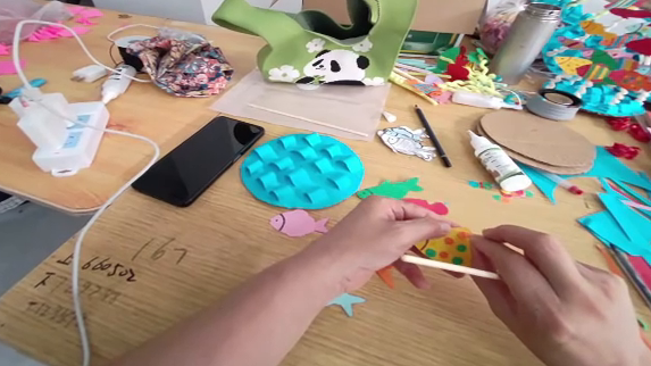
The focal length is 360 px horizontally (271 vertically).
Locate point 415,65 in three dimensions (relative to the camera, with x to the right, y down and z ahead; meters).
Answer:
(0.172, -0.292, 0.628)

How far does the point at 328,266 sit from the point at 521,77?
59.4 cm

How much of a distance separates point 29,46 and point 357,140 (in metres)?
0.74

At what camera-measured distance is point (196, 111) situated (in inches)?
20.04

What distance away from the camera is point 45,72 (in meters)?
0.57

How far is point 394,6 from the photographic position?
0.37 metres

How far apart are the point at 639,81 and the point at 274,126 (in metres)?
0.55

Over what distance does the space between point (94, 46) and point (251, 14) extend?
509 mm

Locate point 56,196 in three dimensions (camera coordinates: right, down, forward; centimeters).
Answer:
(-29.6, 1.7, 40.2)

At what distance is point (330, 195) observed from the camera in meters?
0.41

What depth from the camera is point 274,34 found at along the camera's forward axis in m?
0.39

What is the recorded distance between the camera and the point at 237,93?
54.7 centimetres

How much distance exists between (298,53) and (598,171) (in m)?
0.44

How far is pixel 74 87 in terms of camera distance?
1.750ft

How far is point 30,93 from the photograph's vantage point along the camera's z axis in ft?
1.24

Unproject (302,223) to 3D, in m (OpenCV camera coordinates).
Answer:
(-0.025, 0.050, 0.394)

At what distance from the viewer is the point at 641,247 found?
16.14 inches

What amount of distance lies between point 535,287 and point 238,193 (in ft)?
0.95
